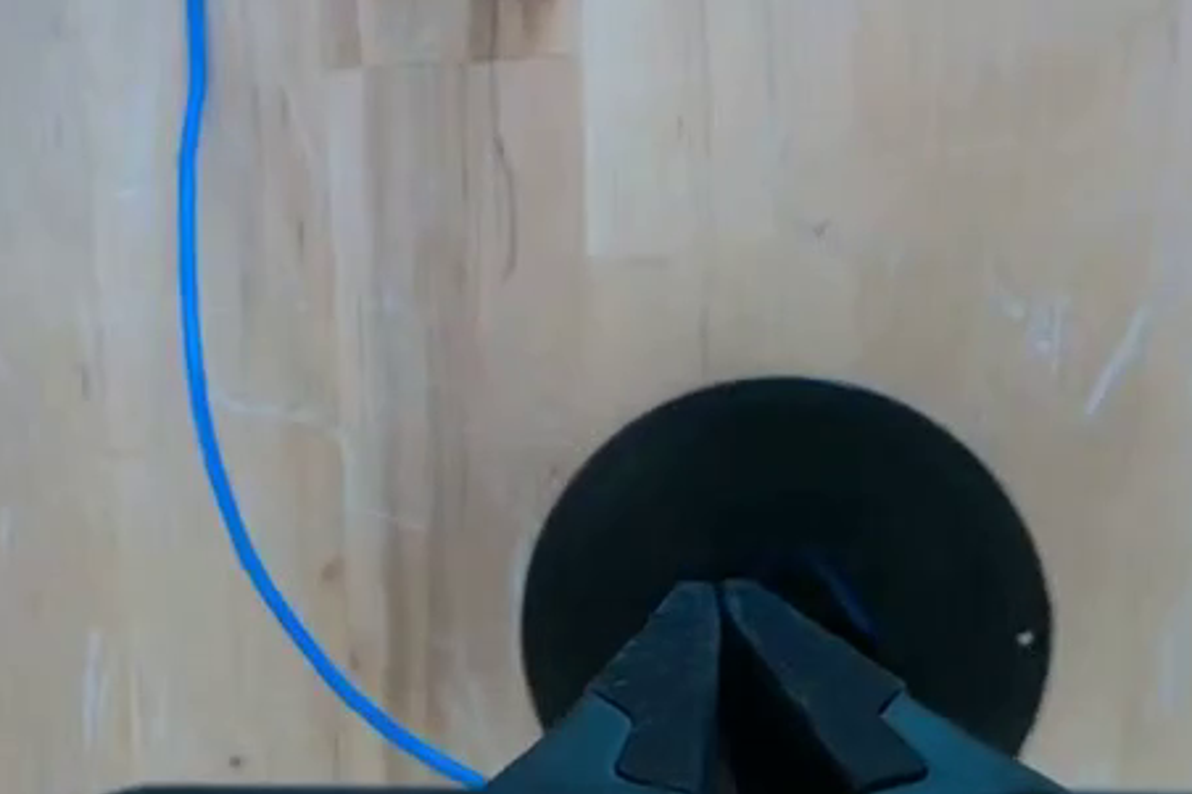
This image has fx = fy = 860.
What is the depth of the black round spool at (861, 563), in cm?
14.0
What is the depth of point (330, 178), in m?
0.15
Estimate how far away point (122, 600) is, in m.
0.16
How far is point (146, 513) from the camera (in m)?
0.16
